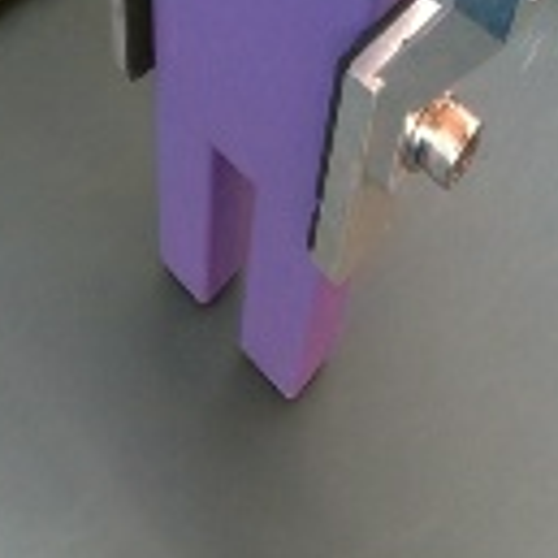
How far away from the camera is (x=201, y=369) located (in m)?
0.191

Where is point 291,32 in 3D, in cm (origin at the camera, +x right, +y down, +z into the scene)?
(0.2, -3.7, 13.7)

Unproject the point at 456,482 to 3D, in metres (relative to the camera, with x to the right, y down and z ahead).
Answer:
(0.047, 0.041, 0.187)

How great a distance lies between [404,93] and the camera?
0.118 metres

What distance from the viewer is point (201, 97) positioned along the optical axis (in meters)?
0.163

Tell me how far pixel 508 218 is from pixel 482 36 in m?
0.138

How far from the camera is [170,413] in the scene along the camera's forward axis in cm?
18.4

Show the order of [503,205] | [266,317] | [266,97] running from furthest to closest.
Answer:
[503,205], [266,317], [266,97]

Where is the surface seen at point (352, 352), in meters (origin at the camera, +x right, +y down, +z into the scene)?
(0.021, 0.016, 0.201)

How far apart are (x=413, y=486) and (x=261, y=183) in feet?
0.241

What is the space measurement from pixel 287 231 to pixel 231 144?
0.070ft

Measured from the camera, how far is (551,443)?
197 millimetres

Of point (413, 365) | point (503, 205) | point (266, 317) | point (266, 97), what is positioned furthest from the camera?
point (503, 205)

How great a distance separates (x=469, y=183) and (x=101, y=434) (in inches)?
5.45

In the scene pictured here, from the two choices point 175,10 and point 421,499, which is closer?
point 175,10

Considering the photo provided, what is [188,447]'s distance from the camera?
18.0 centimetres

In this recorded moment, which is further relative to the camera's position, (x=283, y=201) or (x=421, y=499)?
(x=421, y=499)

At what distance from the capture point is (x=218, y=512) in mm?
173

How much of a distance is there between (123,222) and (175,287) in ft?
0.082

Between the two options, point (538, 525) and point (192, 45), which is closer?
point (192, 45)

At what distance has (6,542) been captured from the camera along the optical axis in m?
0.161

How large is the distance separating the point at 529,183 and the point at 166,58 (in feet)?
0.456

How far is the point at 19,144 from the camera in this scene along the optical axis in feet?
0.718
